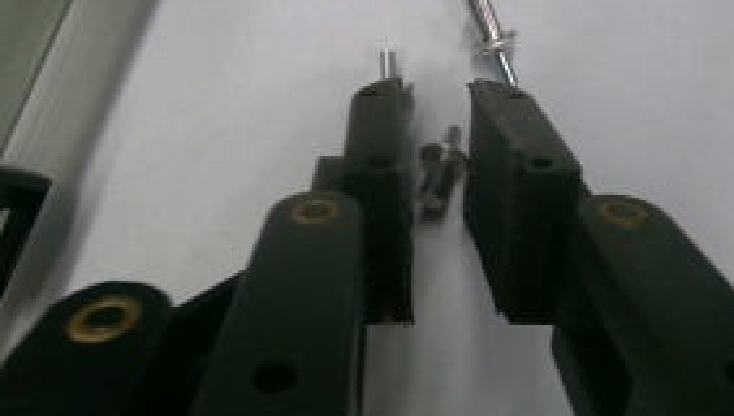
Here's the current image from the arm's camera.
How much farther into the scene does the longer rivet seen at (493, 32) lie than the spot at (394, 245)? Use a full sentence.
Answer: Behind the spot at (394, 245), at a greater camera distance, sits the longer rivet seen at (493, 32), by 2.5 cm.
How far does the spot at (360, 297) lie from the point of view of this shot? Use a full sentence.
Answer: The spot at (360, 297) sits 6.9 cm from the camera.
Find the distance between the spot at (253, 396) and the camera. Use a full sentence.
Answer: The spot at (253, 396) sits 5.3 cm from the camera.
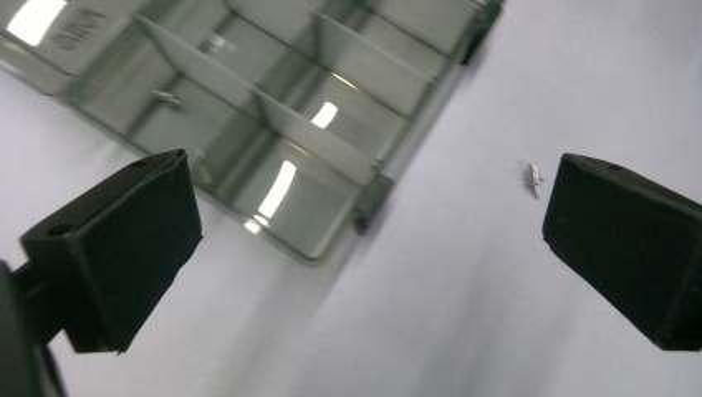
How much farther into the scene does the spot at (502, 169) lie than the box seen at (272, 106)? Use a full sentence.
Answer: Behind the box seen at (272, 106), at a greater camera distance, sits the spot at (502, 169), by 4.1 cm.
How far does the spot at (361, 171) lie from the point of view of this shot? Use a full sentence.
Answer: The spot at (361, 171) sits 17.0 cm from the camera.
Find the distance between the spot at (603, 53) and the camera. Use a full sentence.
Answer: The spot at (603, 53) sits 22.7 cm from the camera.
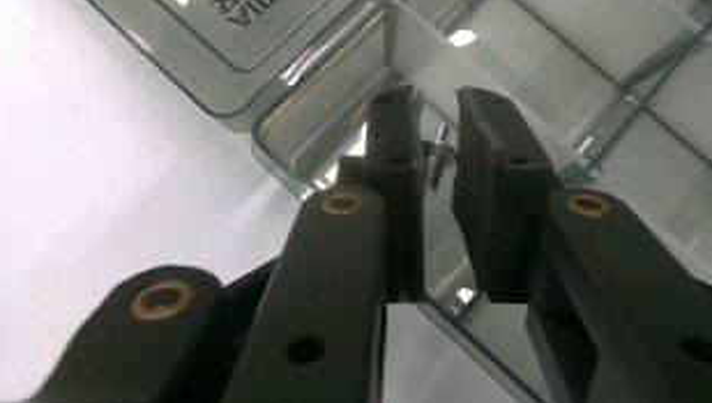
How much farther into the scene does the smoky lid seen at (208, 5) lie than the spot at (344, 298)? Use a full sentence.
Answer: Behind the spot at (344, 298), at a greater camera distance, sits the smoky lid seen at (208, 5), by 8.6 cm.
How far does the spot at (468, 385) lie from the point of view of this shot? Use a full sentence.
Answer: The spot at (468, 385) sits 14.7 cm from the camera.
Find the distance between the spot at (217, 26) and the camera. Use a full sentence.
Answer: The spot at (217, 26) sits 14.7 cm from the camera.
